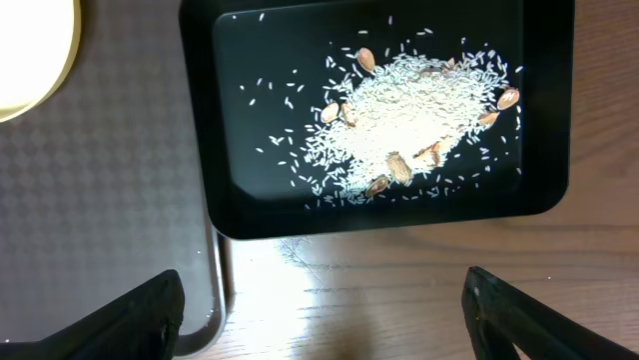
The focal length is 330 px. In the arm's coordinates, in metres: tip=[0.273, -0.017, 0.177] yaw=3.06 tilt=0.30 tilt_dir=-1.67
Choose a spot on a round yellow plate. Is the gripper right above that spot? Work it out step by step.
Round yellow plate: pixel (38, 21)
Spot straight below the gripper: (316, 191)
Error right in the image ≈ -0.222 m
Error up in the image ≈ 0.137 m
Image right, in the arm's axes = (cos(yaw), sin(yaw)) = (cos(3.06), sin(3.06)) = (-0.997, 0.082)
Image up, in the arm's axes = (-sin(yaw), cos(yaw)) = (-0.082, -0.997)
Move = error right * image right + error up * image up = -0.222 * (-0.997, 0.082) + 0.137 * (-0.082, -0.997) = (0.210, -0.155) m
New position = tip + move = (0.273, -0.017) + (0.210, -0.155) = (0.483, -0.172) m
Distance to move = sqrt(0.210^2 + (-0.155)^2) = 0.261 m
Lined up (within 0.02 m)? 0.261 >= 0.02, so no
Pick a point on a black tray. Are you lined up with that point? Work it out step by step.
Black tray: pixel (243, 49)
Spot straight below the gripper: (316, 191)
Error right in the image ≈ -0.061 m
Error up in the image ≈ 0.117 m
Image right, in the arm's axes = (cos(yaw), sin(yaw)) = (cos(3.06), sin(3.06)) = (-0.997, 0.082)
Image up, in the arm's axes = (-sin(yaw), cos(yaw)) = (-0.082, -0.997)
Move = error right * image right + error up * image up = -0.061 * (-0.997, 0.082) + 0.117 * (-0.082, -0.997) = (0.051, -0.122) m
New position = tip + move = (0.273, -0.017) + (0.051, -0.122) = (0.324, -0.139) m
Distance to move = sqrt(0.051^2 + (-0.122)^2) = 0.132 m
Lined up (within 0.02 m)? 0.132 >= 0.02, so no
